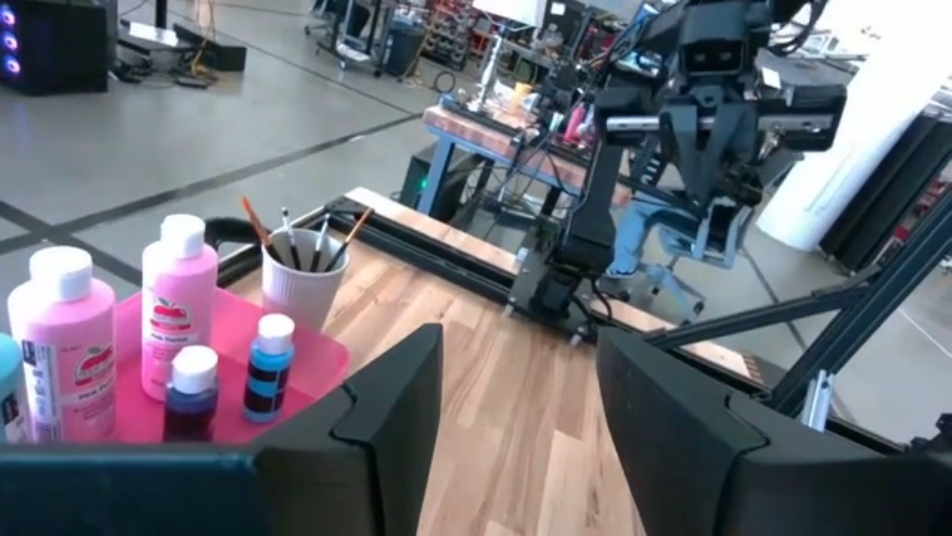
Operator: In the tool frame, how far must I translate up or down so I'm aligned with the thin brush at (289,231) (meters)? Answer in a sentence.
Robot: The TCP, moving up or down in the end effector's frame to center on the thin brush at (289,231), needs to go 0.074 m down.
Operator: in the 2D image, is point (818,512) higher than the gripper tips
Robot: No.
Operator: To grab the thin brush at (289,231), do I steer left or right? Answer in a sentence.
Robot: With respect to the fingers, the thin brush at (289,231) is located on the left.
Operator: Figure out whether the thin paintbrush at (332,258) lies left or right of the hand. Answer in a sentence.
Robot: Horizontally, the thin paintbrush at (332,258) is offset from the gripper to the left.
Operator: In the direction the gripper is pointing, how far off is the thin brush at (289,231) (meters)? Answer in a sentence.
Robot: In the pointing direction, the distance still to close between the jaws and the thin brush at (289,231) is 0.380 m.
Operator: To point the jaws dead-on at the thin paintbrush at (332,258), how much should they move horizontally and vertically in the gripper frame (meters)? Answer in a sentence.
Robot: Aligning the claw with the thin paintbrush at (332,258) in the gripper frame takes 0.165 m left and 0.103 m down.
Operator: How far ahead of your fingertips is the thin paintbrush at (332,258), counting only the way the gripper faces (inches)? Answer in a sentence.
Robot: For the fingertips to be even with the thin paintbrush at (332,258), the arm must advance 15.0 in.
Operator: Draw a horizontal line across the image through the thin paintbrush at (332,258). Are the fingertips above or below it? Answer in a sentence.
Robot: The fingertips appear below the thin paintbrush at (332,258) in the image.
